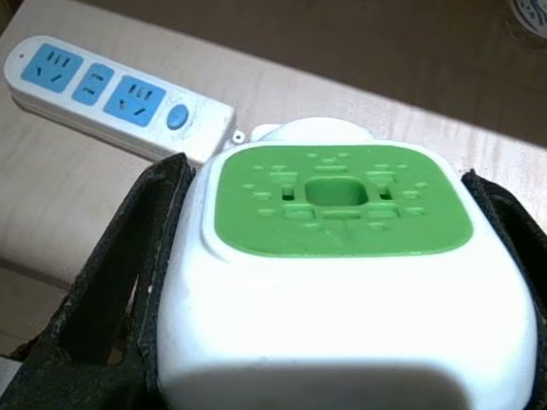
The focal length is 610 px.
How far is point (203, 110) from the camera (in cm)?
43.5
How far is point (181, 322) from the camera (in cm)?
7.7
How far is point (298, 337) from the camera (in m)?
0.072
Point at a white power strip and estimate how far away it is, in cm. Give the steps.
Pixel: (75, 87)
Opposite edges: (107, 141), (135, 69)
Size in pixels = √((135 − 107)² + (141 − 69)²) = 77 px
Physical size ≈ 5.6 cm
Distance = focal length × physical size / size in pixels = 610 × 5.6 / 77 = 44.4 cm
